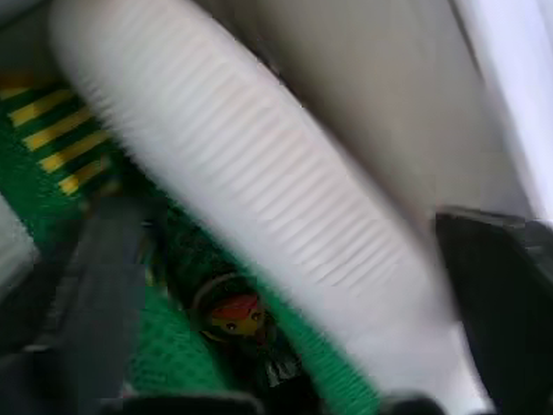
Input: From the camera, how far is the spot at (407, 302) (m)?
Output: Around 0.096 m.
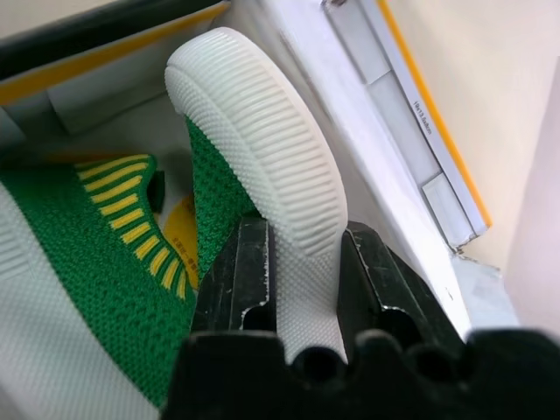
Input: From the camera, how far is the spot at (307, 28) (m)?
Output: Around 0.125 m.
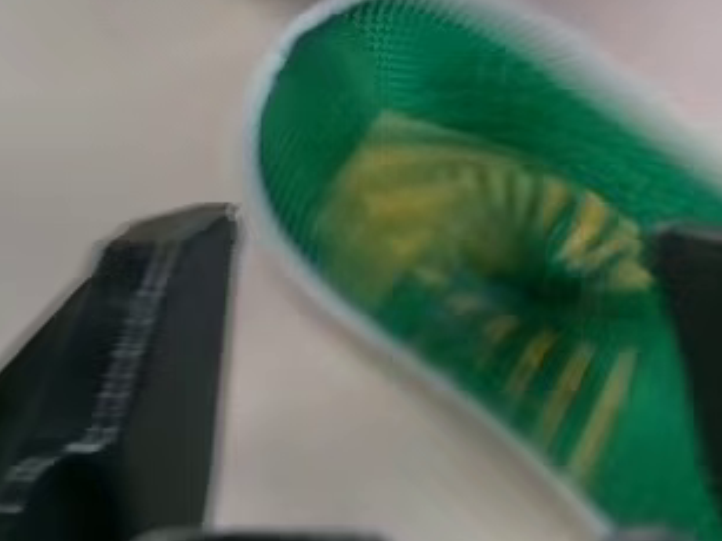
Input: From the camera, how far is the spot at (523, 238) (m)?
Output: Around 0.166 m.
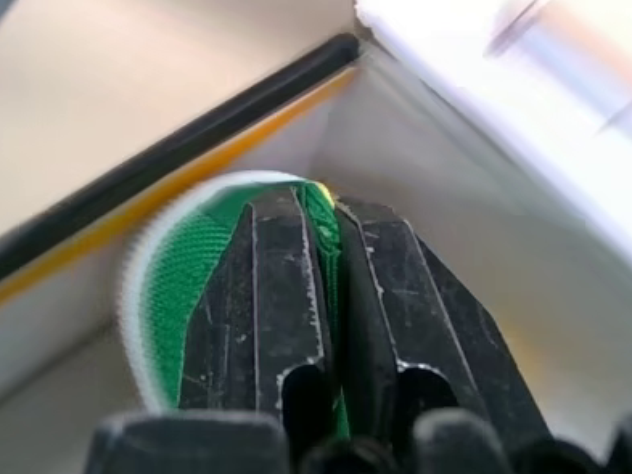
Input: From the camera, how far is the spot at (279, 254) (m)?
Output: Around 0.076 m.
